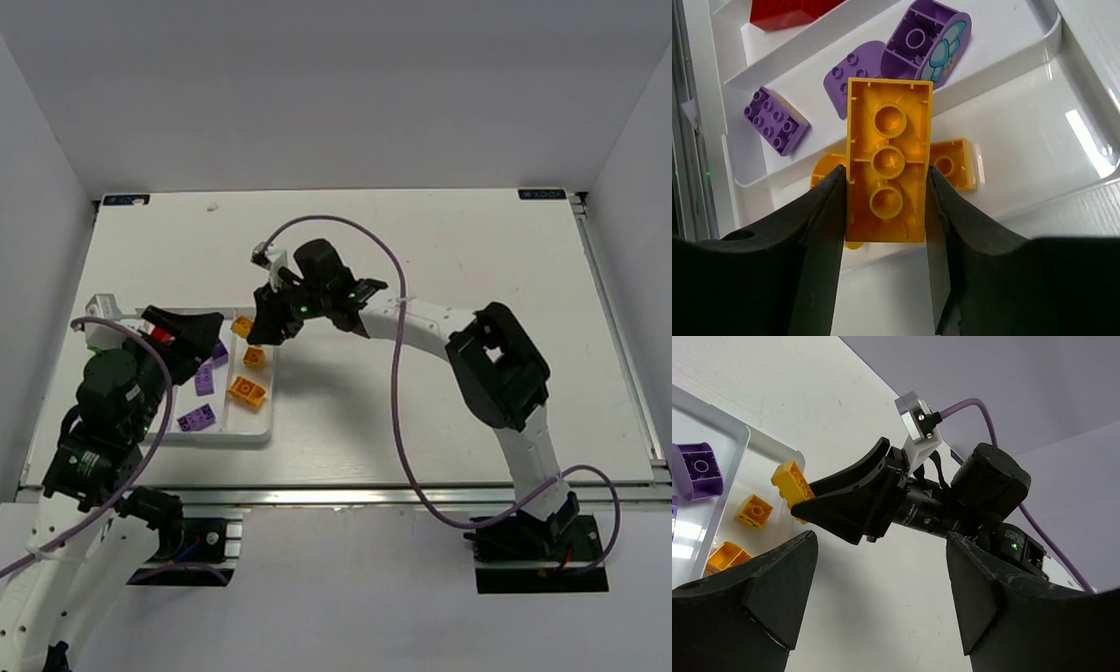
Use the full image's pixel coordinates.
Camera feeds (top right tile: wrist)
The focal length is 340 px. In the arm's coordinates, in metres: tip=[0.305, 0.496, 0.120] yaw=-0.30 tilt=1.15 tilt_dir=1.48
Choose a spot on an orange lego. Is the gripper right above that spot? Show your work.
Orange lego: pixel (887, 157)
Where the gripper would land: (887, 174)
Gap right in the image ≈ 0.008 m
Gap up in the image ≈ 0.005 m
Image right, in the arm's axes = (cos(yaw), sin(yaw)) = (cos(-0.30), sin(-0.30)) = (0.955, -0.296)
Image up, in the arm's axes = (-sin(yaw), cos(yaw)) = (0.296, 0.955)
Move = gap right * image right + gap up * image up = 0.008 * (0.955, -0.296) + 0.005 * (0.296, 0.955) = (0.009, 0.002) m
New position = tip + move = (0.305, 0.496) + (0.009, 0.002) = (0.314, 0.498) m
Distance to move = sqrt(0.009^2 + 0.002^2) = 0.009 m
Lined up (within 0.02 m)? 0.009 < 0.02, so yes
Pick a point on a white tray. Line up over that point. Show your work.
White tray: pixel (1111, 140)
Where the gripper would land: (887, 174)
Gap right in the image ≈ 0.098 m
Gap up in the image ≈ 0.024 m
Image right, in the arm's axes = (cos(yaw), sin(yaw)) = (cos(-0.30), sin(-0.30)) = (0.955, -0.296)
Image up, in the arm's axes = (-sin(yaw), cos(yaw)) = (0.296, 0.955)
Move = gap right * image right + gap up * image up = 0.098 * (0.955, -0.296) + 0.024 * (0.296, 0.955) = (0.101, -0.006) m
New position = tip + move = (0.305, 0.496) + (0.101, -0.006) = (0.406, 0.490) m
Distance to move = sqrt(0.101^2 + (-0.006)^2) = 0.101 m
Lined up before the move (within 0.02 m)? 0.101 >= 0.02, so no
